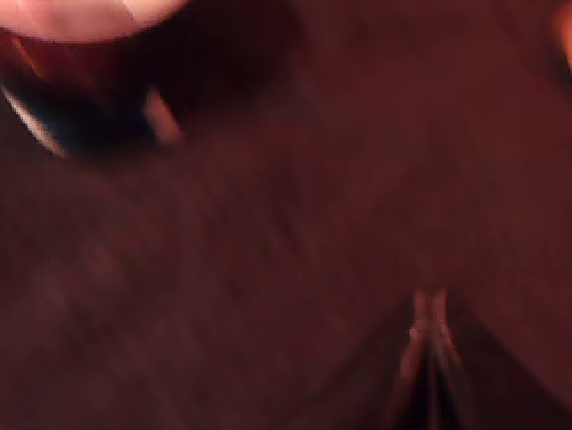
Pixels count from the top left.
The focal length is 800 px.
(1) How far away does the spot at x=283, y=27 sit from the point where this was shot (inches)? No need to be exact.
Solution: The spot at x=283, y=27 sits about 14 in away.
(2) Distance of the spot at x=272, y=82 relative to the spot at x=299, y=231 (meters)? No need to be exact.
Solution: It's about 0.07 m.
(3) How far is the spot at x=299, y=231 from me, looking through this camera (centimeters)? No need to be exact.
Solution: Its depth is about 31 cm.
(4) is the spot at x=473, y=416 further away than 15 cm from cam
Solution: no
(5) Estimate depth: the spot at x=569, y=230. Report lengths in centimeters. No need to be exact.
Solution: The spot at x=569, y=230 sits about 31 cm away.
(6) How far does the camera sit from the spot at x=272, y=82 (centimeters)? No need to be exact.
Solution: 35 cm.
